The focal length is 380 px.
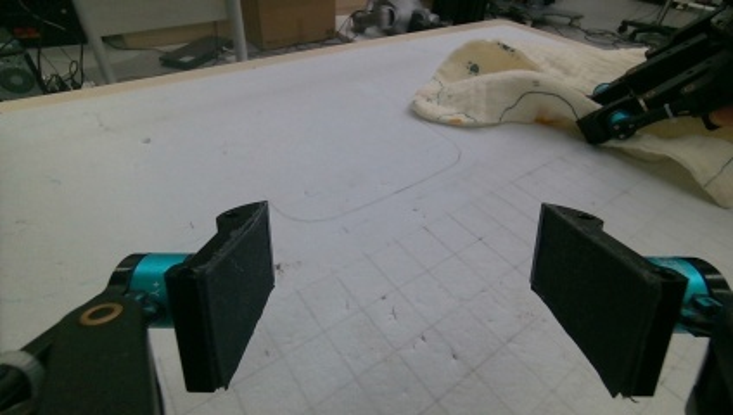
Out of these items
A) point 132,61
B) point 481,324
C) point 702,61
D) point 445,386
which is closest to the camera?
point 445,386

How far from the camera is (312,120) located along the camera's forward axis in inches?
11.68

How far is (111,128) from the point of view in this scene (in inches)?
10.70

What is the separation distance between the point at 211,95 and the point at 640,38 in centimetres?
358.3

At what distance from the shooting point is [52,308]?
0.520ft

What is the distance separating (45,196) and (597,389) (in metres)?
0.29

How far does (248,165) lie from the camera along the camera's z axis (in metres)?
0.25

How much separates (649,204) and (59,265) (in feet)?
1.09

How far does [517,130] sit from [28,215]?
328 mm

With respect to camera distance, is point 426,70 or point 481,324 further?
point 426,70

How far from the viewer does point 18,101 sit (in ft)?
0.97

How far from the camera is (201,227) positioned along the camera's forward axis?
0.20m

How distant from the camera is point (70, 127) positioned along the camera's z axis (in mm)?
270

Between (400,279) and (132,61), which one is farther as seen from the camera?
(132,61)

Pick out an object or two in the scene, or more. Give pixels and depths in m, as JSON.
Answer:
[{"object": "cloth", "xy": [502, 85], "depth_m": 0.303}]

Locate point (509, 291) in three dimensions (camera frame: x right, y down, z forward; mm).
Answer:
(68, 40, 180)

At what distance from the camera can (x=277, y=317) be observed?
0.531 feet

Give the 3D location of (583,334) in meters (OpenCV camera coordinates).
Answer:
(0.047, 0.028, 0.081)
